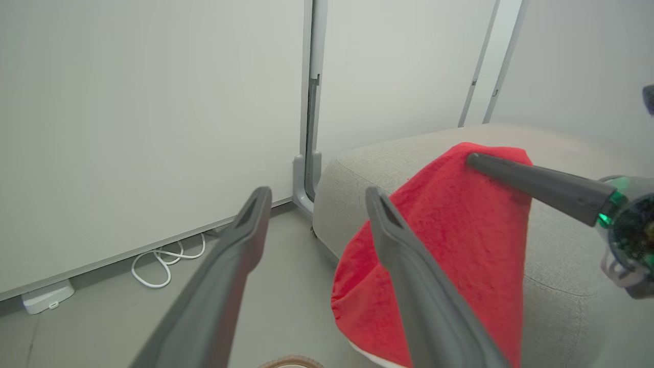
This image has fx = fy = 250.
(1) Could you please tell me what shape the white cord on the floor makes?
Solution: Loose, curving loops
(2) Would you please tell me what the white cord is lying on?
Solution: The grey floor
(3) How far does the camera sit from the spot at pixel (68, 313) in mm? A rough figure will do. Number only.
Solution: 552
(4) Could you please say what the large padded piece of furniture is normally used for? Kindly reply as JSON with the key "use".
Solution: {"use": "sitting on"}
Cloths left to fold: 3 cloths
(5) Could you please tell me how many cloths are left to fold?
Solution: 3 cloths
